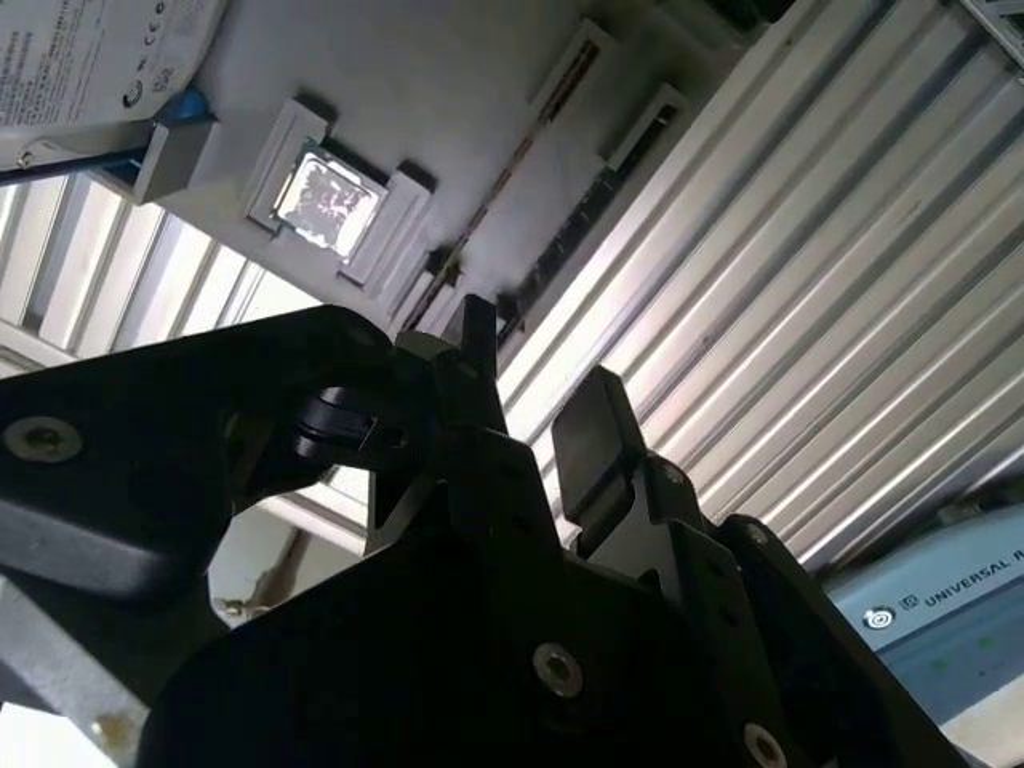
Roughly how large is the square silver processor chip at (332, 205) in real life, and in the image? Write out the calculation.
Real size ≈ 3.6 cm
Edges: (288, 180), (368, 226)
Apparent size = √((368 − 288)² + (226 − 180)²) = 92 px
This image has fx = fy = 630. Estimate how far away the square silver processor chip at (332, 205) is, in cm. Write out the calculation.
Depth = focal length × real size / apparent size = 630 × 3.6 / 92 = 24.7 cm
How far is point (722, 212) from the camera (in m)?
0.275
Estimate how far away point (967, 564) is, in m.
0.325
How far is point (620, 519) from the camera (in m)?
0.120
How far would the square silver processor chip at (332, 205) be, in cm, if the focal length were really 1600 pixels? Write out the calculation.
Depth = focal length × real size / apparent size = 1600 × 3.6 / 92 = 62.6 cm
